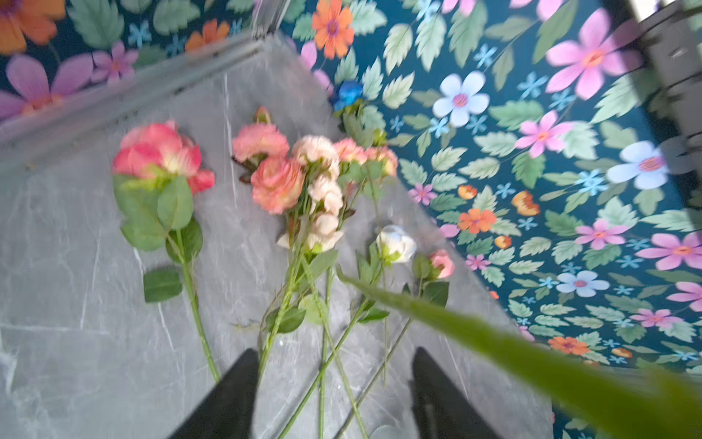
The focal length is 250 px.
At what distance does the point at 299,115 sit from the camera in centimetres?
44.1

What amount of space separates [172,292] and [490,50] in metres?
0.53

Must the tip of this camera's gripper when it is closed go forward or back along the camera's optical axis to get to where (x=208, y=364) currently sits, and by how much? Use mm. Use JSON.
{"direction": "forward", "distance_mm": 170}

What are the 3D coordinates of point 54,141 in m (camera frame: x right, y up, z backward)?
(-0.291, 0.077, -0.249)

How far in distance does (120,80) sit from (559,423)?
1241 mm

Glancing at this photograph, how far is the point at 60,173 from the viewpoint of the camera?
239 millimetres

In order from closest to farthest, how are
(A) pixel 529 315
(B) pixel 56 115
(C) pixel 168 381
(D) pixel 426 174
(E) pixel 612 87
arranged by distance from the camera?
(C) pixel 168 381 < (B) pixel 56 115 < (E) pixel 612 87 < (D) pixel 426 174 < (A) pixel 529 315

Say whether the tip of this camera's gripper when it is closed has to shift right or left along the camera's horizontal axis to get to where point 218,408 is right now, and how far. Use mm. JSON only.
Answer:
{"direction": "left", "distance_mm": 33}

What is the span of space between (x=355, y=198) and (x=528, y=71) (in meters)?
0.32

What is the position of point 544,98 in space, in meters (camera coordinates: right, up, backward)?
(0.323, 0.180, -0.384)

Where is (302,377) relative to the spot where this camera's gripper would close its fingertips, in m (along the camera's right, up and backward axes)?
(-0.048, -0.140, -0.223)

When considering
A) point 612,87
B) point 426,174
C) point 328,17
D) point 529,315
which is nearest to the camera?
point 612,87

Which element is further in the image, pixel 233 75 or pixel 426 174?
pixel 426 174

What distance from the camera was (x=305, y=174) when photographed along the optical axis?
33.5cm

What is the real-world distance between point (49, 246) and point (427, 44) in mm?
539

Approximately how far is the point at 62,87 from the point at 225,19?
0.818 feet

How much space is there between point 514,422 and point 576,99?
2.128 ft

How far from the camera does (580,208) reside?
0.46 meters

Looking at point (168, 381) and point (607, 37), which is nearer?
point (168, 381)

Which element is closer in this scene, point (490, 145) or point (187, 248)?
point (187, 248)

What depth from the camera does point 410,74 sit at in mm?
446

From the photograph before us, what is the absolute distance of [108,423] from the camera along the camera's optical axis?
0.699 feet

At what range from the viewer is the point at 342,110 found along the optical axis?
0.46 m

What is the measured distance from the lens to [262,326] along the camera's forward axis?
0.30 metres

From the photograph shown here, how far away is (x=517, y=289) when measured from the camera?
655 millimetres

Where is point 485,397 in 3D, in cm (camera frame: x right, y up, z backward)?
(32.0, -36.1, -53.3)

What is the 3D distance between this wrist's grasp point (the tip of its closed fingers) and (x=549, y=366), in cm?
6.6
